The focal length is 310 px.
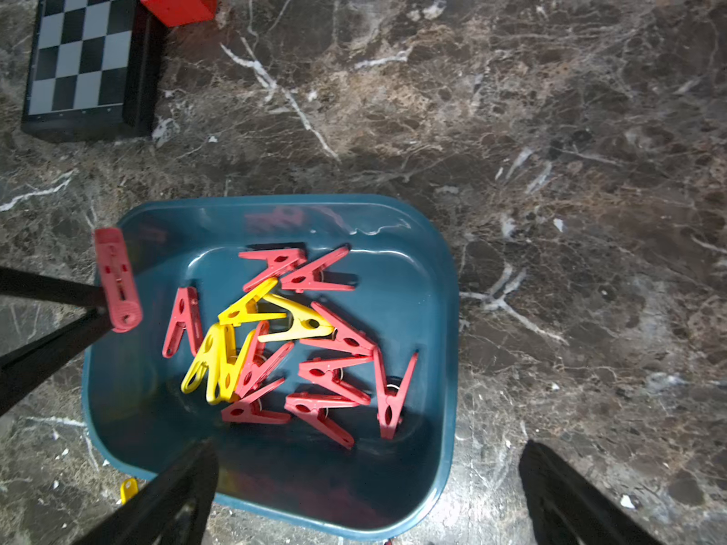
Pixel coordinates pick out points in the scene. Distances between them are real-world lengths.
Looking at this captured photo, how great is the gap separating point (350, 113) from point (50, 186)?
347 mm

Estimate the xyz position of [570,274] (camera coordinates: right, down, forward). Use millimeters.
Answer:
(132, 1, 194)

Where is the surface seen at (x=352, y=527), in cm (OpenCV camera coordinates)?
(-0.5, 11.9, 15.0)

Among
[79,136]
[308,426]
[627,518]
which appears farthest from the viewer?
[79,136]

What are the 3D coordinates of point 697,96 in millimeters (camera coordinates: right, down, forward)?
(201, -99, 185)

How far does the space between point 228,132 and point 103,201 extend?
15.6 cm

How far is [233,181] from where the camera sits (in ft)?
0.897

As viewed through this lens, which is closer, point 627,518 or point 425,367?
point 627,518

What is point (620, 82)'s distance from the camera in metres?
0.197

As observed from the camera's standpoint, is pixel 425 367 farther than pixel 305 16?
No

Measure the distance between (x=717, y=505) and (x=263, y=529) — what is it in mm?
289

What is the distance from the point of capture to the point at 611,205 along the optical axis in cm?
19.1

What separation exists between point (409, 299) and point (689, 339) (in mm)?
162

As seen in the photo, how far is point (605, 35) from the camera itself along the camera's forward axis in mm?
202

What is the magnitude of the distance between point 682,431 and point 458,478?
13.0 centimetres

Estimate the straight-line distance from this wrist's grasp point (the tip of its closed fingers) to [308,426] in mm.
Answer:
146

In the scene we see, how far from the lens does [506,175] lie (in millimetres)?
211

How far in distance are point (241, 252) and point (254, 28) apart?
0.194m

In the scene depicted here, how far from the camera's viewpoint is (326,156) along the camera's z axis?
250 mm

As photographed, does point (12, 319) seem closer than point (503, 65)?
No

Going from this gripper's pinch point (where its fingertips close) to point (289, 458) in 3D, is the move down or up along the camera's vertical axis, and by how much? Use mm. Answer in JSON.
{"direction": "down", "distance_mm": 67}

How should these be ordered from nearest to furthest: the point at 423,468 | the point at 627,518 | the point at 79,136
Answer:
the point at 627,518, the point at 423,468, the point at 79,136

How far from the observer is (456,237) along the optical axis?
216mm

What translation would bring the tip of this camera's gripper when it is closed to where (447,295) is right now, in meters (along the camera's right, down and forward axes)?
(0.040, -0.042, 0.055)

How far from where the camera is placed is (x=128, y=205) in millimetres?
305

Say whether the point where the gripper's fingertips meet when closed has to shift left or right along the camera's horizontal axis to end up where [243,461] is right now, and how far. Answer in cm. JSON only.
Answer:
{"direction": "left", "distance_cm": 8.2}

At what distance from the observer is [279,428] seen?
0.227 meters
